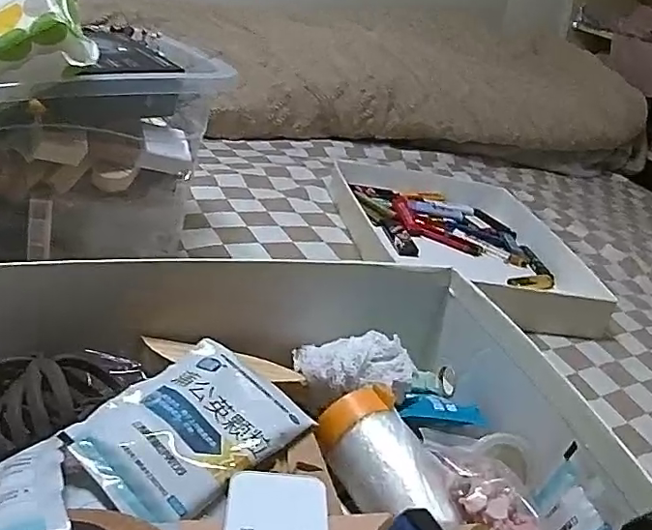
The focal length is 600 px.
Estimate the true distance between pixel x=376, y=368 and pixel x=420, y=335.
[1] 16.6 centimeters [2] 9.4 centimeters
2
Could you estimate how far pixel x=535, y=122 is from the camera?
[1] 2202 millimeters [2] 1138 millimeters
2
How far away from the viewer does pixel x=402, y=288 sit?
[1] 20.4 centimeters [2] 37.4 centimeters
2
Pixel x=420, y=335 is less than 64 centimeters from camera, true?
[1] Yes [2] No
1
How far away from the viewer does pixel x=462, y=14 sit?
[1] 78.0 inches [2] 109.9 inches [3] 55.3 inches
3
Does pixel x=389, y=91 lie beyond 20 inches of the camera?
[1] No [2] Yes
2
